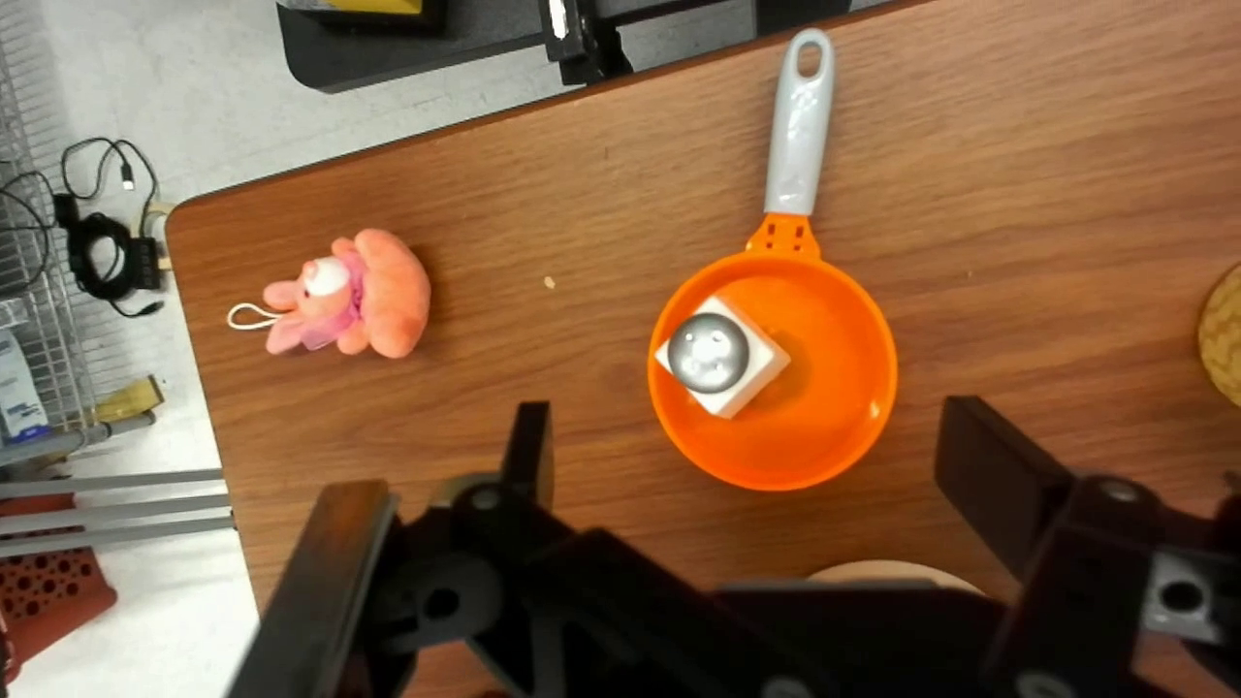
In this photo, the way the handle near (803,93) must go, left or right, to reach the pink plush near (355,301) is left.
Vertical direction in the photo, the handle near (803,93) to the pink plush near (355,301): down.
